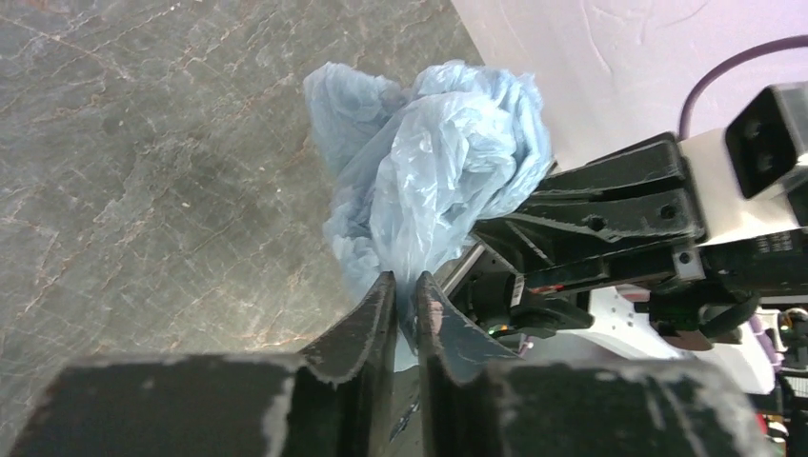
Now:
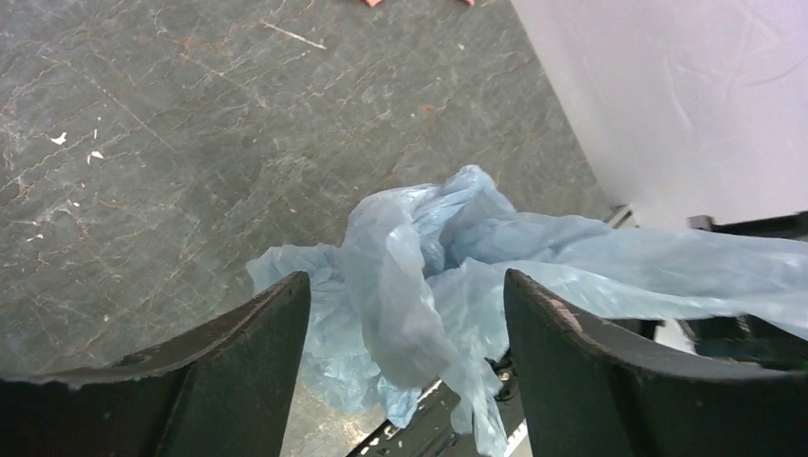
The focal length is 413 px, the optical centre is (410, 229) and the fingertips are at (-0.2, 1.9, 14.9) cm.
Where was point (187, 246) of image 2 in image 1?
[44, 267]
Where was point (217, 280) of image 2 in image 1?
[96, 302]
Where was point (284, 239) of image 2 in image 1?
[179, 240]
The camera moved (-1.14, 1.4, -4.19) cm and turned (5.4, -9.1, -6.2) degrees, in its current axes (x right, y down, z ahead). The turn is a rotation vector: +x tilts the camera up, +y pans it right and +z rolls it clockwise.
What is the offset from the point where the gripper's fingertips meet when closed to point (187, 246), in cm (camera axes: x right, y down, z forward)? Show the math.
Same point in image 1: (44, 267)
Lens distortion: small
With the camera's turn undone = (44, 267) rotated by (-5.4, 9.1, 6.2) degrees = (141, 268)
Parallax in x = 141 - 187 = -46 px
Pixels from centre = 141 - 410 = -269 px
Depth = (focal length × move right - pixels from centre × move ahead) / parallax = (413 × (-1.14) - (-269) × (-4.19)) / (-46) = (-470.82 - 1127.11) / (-46) = -1597.93 / (-46) = 34.7 cm
Right of the camera ≈ -18.9 cm
Down from the camera ≈ 1.4 cm
From the fingertips = (right, down, depth) - fingertips = (-18.9, 1.4, 34.7) - (-0.2, 1.9, 14.9) = (-18.7, -0.5, 19.8) cm
If I closed now, would that point be between the fingertips? no
